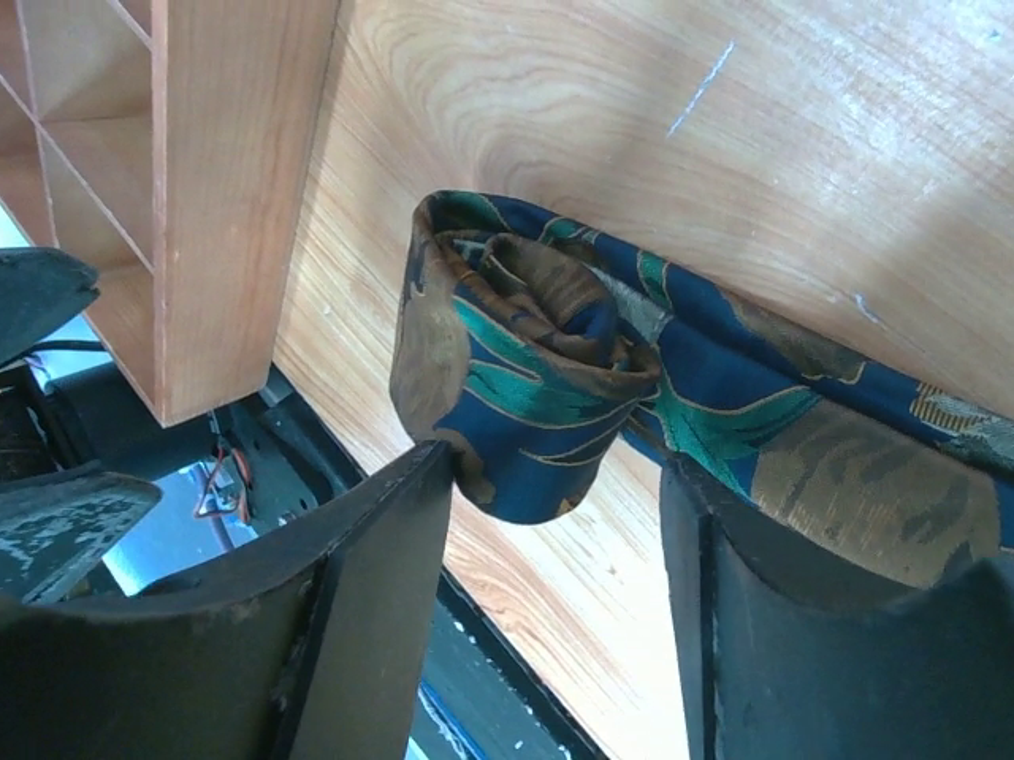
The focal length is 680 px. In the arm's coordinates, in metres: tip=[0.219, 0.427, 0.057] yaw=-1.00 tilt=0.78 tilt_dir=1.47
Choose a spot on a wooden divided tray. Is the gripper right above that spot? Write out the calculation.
Wooden divided tray: at (125, 110)
Going straight down, the gripper lands at: (552, 458)
Gap right in the image ≈ -0.235 m
Gap up in the image ≈ 0.067 m
Image right, in the arm's axes = (cos(yaw), sin(yaw)) = (cos(-1.00), sin(-1.00)) = (0.540, -0.841)
Image up, in the arm's axes = (-sin(yaw), cos(yaw)) = (0.841, 0.540)
Move = gap right * image right + gap up * image up = -0.235 * (0.540, -0.841) + 0.067 * (0.841, 0.540) = (-0.071, 0.234) m
New position = tip + move = (0.219, 0.427) + (-0.071, 0.234) = (0.148, 0.661) m
Length of the move = sqrt((-0.071)^2 + 0.234^2) = 0.245 m
Lined up (within 0.02 m)? 0.245 >= 0.02, so no
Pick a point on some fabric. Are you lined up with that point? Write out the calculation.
Fabric: at (574, 347)
Going straight down, the gripper lands at: (552, 458)
Gap right in the image ≈ 0.005 m
Gap up in the image ≈ 0.026 m
Image right, in the arm's axes = (cos(yaw), sin(yaw)) = (cos(-1.00), sin(-1.00)) = (0.540, -0.841)
Image up, in the arm's axes = (-sin(yaw), cos(yaw)) = (0.841, 0.540)
Move = gap right * image right + gap up * image up = 0.005 * (0.540, -0.841) + 0.026 * (0.841, 0.540) = (0.025, 0.010) m
New position = tip + move = (0.219, 0.427) + (0.025, 0.010) = (0.244, 0.437) m
Length of the move = sqrt(0.025^2 + 0.010^2) = 0.027 m
Lined up (within 0.02 m)? 0.027 >= 0.02, so no
